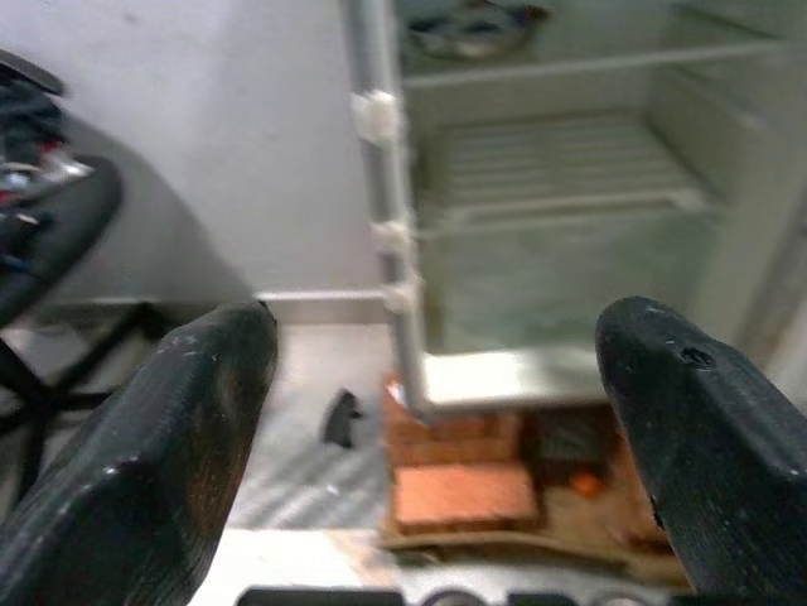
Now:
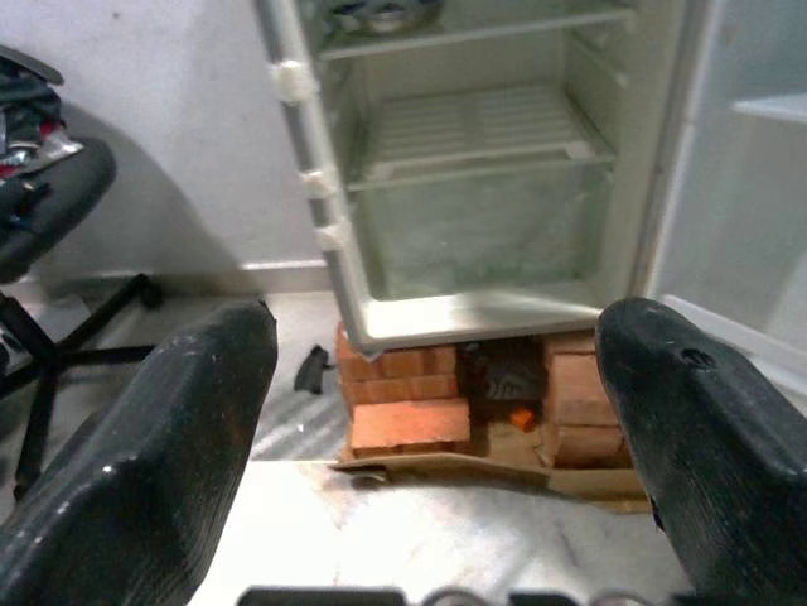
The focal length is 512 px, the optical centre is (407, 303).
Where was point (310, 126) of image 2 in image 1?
[397, 172]
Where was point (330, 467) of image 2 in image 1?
[374, 544]
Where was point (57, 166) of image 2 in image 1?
[61, 192]
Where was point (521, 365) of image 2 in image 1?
[576, 419]
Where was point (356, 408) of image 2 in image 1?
[398, 471]
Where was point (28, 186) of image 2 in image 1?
[27, 218]
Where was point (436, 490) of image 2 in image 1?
[494, 570]
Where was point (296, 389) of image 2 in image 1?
[324, 442]
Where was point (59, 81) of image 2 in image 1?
[61, 91]
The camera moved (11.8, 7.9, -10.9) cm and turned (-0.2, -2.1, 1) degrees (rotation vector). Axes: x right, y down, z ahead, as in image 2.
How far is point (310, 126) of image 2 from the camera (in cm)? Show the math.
Match in image 1: (397, 172)
Lens distortion: small
With the camera's turn undone = (397, 172) rotated by (0.2, 2.1, -1) degrees = (413, 170)
Disparity in x = 413 − 310 = 103 px
Pixels from centre = 413 − 407 = 6 px
Depth = (focal length × move right − pixels from centre × move ahead) / disparity = (512 × 11.8 − 6 × (-10.9)) / 103 = (6041.6 − (-65.4)) / 103 = 6107 / 103 = 59.3 cm
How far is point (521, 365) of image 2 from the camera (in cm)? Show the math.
Match in image 1: (576, 419)
Lens distortion: small
With the camera's turn undone = (576, 419) rotated by (0.2, 2.1, -1) degrees = (599, 415)
Disparity in x = 599 − 521 = 78 px
Pixels from centre = 599 − 407 = 192 px
Depth = (focal length × move right − pixels from centre × move ahead) / disparity = (512 × 11.8 − 192 × (-10.9)) / 78 = (6041.6 − (-2092.8)) / 78 = 8134.4 / 78 = 104.3 cm
